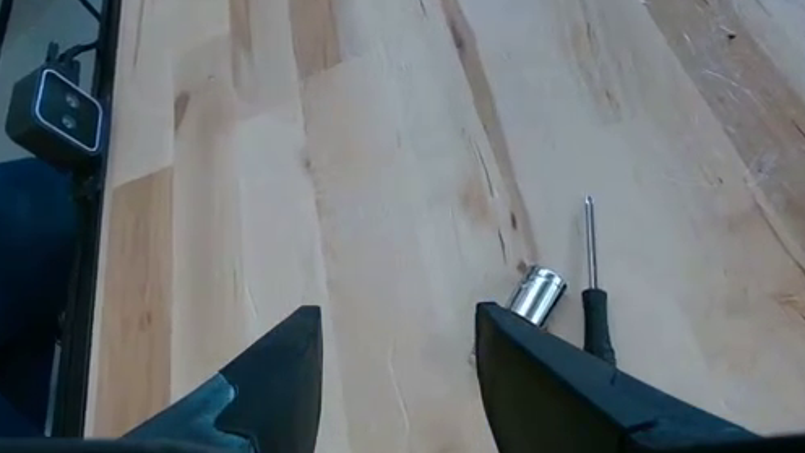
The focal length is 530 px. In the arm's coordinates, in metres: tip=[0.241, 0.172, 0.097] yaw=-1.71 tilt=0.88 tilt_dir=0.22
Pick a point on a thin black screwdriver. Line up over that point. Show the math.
Thin black screwdriver: at (594, 291)
Where the gripper would land: (490, 402)
Offset right in the picture ≈ 0.043 m
Offset up in the picture ≈ 0.038 m
Picture right, in the arm's axes = (cos(yaw), sin(yaw)) = (cos(-1.71), sin(-1.71)) = (-0.139, -0.990)
Picture up, in the arm's axes = (-sin(yaw), cos(yaw)) = (0.990, -0.139)
Move = offset right × picture right + offset up × picture up = 0.043 × (-0.139, -0.990) + 0.038 × (0.990, -0.139) = (0.032, -0.048) m
New position = tip + move = (0.241, 0.172) + (0.032, -0.048) = (0.273, 0.124) m
Length of the move = √(0.032² + (-0.048)²) = 0.058 m
Lined up before the move (within 0.02 m)? 0.058 ≥ 0.02, so no
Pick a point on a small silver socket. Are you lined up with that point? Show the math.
Small silver socket: at (536, 296)
Where the gripper would land: (490, 402)
Offset right in the picture ≈ 0.022 m
Offset up in the picture ≈ 0.037 m
Picture right, in the arm's axes = (cos(yaw), sin(yaw)) = (cos(-1.71), sin(-1.71)) = (-0.139, -0.990)
Picture up, in the arm's axes = (-sin(yaw), cos(yaw)) = (0.990, -0.139)
Move = offset right × picture right + offset up × picture up = 0.022 × (-0.139, -0.990) + 0.037 × (0.990, -0.139) = (0.034, -0.027) m
New position = tip + move = (0.241, 0.172) + (0.034, -0.027) = (0.275, 0.145) m
Length of the move = √(0.034² + (-0.027)²) = 0.043 m
Lined up (within 0.02 m)? 0.043 ≥ 0.02, so no
